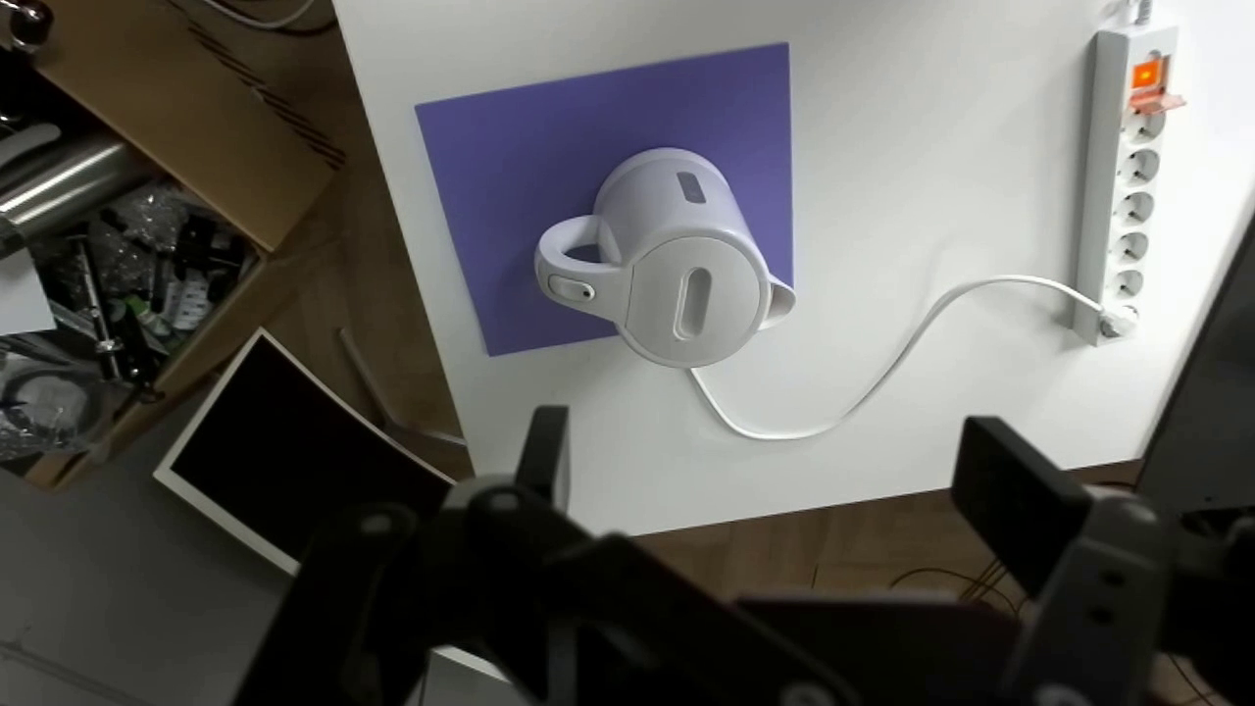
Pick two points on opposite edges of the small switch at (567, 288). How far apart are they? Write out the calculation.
Real size: about 3.7 cm
Opposite edges: (548, 283), (594, 296)
Size in the image = sqrt((594 - 548)^2 + (296 - 283)^2) = 48 px
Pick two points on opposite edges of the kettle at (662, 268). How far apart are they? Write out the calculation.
Real size: about 13.7 cm
Opposite edges: (596, 315), (741, 213)
Size in the image = sqrt((741 - 596)^2 + (315 - 213)^2) = 177 px
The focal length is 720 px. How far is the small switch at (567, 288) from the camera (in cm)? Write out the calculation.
Distance from the camera = focal length * real size / size in the image = 720 * 3.7 / 48 = 55.5 cm
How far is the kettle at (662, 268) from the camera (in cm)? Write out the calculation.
Distance from the camera = focal length * real size / size in the image = 720 * 13.7 / 177 = 55.7 cm
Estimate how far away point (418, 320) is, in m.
1.515
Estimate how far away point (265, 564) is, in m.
1.268
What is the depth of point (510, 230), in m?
0.688
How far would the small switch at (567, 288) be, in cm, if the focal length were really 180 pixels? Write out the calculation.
Distance from the camera = focal length * real size / size in the image = 180 * 3.7 / 48 = 13.9 cm
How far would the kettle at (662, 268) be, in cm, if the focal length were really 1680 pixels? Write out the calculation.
Distance from the camera = focal length * real size / size in the image = 1680 * 13.7 / 177 = 130.0 cm
